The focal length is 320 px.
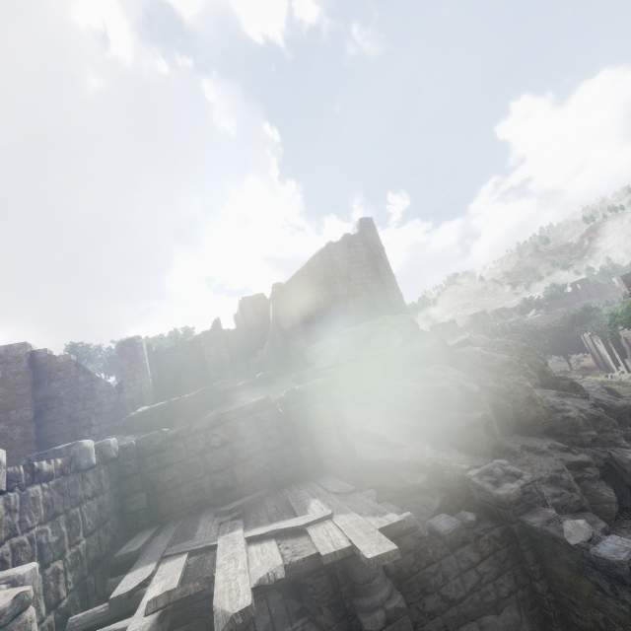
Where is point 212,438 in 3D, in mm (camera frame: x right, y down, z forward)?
(-2391, 2848, 7320)

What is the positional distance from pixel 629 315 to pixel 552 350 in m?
49.3

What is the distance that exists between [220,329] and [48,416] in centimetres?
970

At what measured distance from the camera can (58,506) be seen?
4.24m

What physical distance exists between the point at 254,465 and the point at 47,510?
13.3 feet

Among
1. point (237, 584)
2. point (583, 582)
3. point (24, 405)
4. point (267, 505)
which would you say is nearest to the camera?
point (237, 584)

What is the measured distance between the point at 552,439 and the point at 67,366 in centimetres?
2582

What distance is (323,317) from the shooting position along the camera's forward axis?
77.7 ft

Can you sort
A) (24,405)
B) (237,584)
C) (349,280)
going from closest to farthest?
(237,584) < (24,405) < (349,280)

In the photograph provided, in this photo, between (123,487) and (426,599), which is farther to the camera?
(426,599)

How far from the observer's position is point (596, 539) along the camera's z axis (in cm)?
686

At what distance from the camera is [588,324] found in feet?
209

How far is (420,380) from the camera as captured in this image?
14.8 m

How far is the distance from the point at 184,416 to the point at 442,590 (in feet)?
41.6

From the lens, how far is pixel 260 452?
24.5 ft

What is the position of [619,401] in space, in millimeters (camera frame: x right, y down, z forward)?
(24674, 6998, 25594)

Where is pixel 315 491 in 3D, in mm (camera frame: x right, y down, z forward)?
(-10, 3493, 6262)

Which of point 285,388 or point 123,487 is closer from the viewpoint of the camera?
point 123,487

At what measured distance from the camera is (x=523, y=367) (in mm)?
20016

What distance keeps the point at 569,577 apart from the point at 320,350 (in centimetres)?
1413

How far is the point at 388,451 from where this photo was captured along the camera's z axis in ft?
37.6

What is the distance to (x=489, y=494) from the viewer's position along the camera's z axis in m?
8.73

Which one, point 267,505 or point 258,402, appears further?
point 258,402
